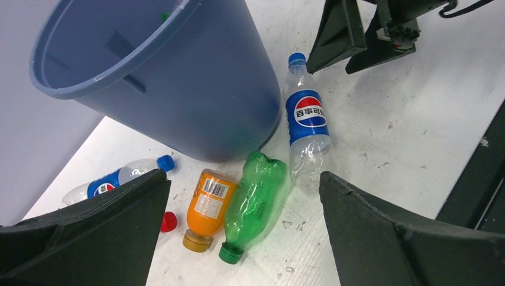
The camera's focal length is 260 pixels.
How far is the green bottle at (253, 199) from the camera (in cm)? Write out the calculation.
Physical span ≈ 15.5 cm
Edges: (229, 262), (269, 159)
Span in the image = sqrt((269 - 229)^2 + (262 - 159)^2) = 110 px
Distance from the camera = focal length * physical span / span in the image = 260 * 15.5 / 110 = 36.6 cm
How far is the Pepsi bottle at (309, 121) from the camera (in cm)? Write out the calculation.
Physical span ≈ 5.2 cm
Edges: (288, 123), (325, 120)
Span in the image = sqrt((325 - 288)^2 + (123 - 120)^2) = 37 px
Distance from the camera = focal length * physical span / span in the image = 260 * 5.2 / 37 = 36.5 cm
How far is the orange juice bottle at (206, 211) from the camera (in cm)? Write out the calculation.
Physical span ≈ 5.3 cm
Edges: (189, 206), (223, 217)
Span in the image = sqrt((223 - 189)^2 + (217 - 206)^2) = 36 px
Distance from the camera = focal length * physical span / span in the image = 260 * 5.3 / 36 = 38.3 cm
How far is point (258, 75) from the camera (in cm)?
32.8
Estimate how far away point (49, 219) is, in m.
0.077
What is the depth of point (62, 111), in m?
0.595
